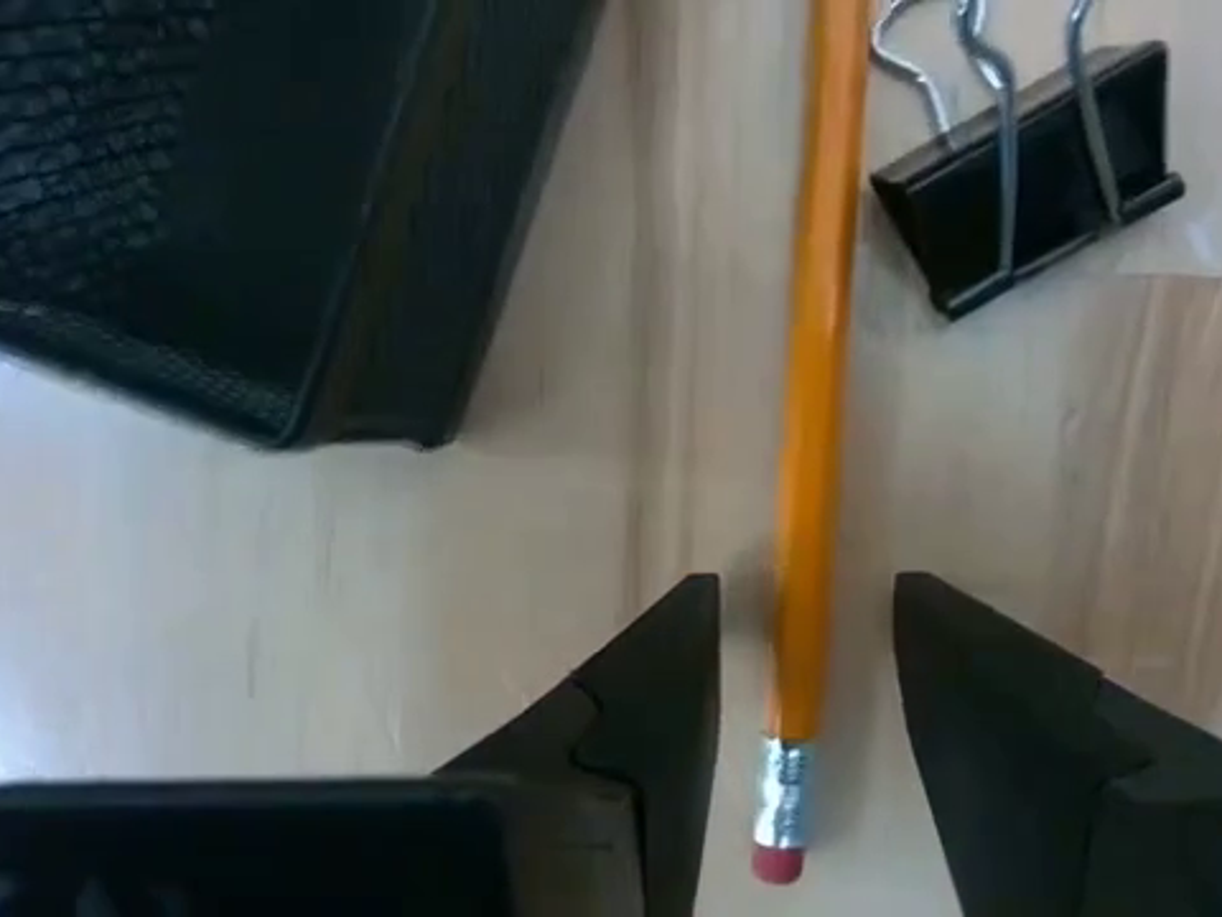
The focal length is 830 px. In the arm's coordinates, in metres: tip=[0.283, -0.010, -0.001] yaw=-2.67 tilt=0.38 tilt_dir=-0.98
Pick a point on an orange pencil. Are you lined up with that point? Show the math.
Orange pencil: pixel (838, 42)
Going straight down, the gripper lands at: (811, 609)
Offset right in the picture: about 0.005 m
Offset up in the picture: about 0.073 m
Picture right, in the arm's axes = (cos(yaw), sin(yaw)) = (cos(-2.67), sin(-2.67)) = (-0.891, -0.454)
Picture up, in the arm's axes = (-sin(yaw), cos(yaw)) = (0.454, -0.891)
Move = offset right * picture right + offset up * picture up = 0.005 * (-0.891, -0.454) + 0.073 * (0.454, -0.891) = (0.029, -0.067) m
Goal = tip + move = (0.283, -0.010) + (0.029, -0.067) = (0.312, -0.077) m
Distance to move = sqrt(0.029^2 + (-0.067)^2) = 0.073 m
Lined up (within 0.02 m)? 0.073 >= 0.02, so no
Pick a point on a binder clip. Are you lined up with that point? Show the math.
Binder clip: pixel (1029, 179)
Going straight down, the gripper lands at: (811, 609)
Offset right in the picture: about 0.027 m
Offset up in the picture: about 0.053 m
Picture right, in the arm's axes = (cos(yaw), sin(yaw)) = (cos(-2.67), sin(-2.67)) = (-0.891, -0.454)
Picture up, in the arm's axes = (-sin(yaw), cos(yaw)) = (0.454, -0.891)
Move = offset right * picture right + offset up * picture up = 0.027 * (-0.891, -0.454) + 0.053 * (0.454, -0.891) = (0.000, -0.059) m
Goal = tip + move = (0.283, -0.010) + (0.000, -0.059) = (0.283, -0.069) m
Distance to move = sqrt(0.000^2 + (-0.059)^2) = 0.059 m
Lined up (within 0.02 m)? 0.059 >= 0.02, so no
